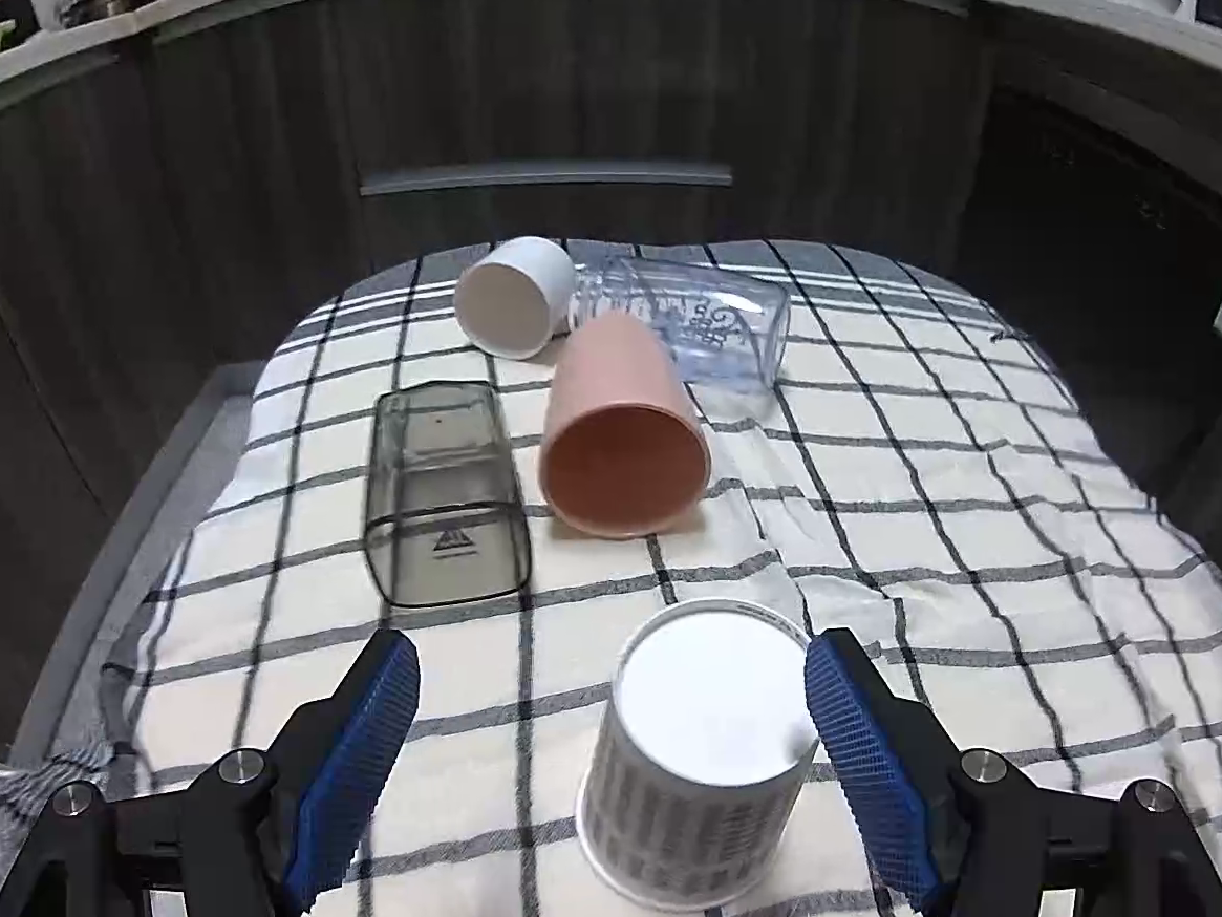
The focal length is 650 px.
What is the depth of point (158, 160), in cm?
82.1
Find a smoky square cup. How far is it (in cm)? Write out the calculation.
Position in the image: (440, 493)
Edge pixels: (364, 505), (516, 483)
Apparent size = √((516 − 364)² + (505 − 483)²) = 154 px
Actual size ≈ 7.9 cm
Depth = focal length × actual size ÷ apparent size = 650 × 7.9 ÷ 154 = 33.3 cm
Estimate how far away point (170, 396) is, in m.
0.96
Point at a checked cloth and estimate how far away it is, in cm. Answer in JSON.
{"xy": [985, 555], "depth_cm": 28.7}
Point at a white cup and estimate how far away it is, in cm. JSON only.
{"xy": [513, 294], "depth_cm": 37.9}
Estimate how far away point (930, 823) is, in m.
0.06
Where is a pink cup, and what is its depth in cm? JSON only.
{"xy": [619, 442], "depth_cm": 30.8}
